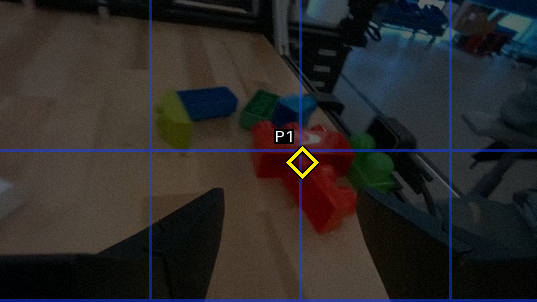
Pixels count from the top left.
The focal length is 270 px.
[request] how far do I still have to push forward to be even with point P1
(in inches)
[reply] About 5.0 inches along the axis.
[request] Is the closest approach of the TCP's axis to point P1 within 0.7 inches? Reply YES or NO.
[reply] NO
